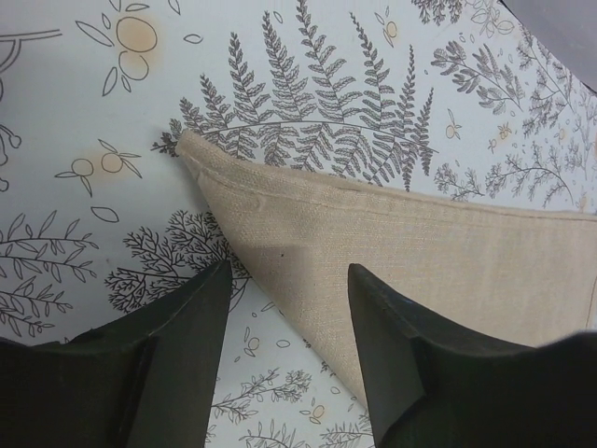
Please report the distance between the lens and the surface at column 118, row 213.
That's 5.0 inches.
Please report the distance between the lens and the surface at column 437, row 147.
That's 8.6 inches.
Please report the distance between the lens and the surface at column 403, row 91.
That's 7.7 inches.
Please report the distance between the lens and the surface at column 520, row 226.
That's 11.0 inches.
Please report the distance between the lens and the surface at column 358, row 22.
That's 6.7 inches.
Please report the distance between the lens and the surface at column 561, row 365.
That's 1.5 inches.
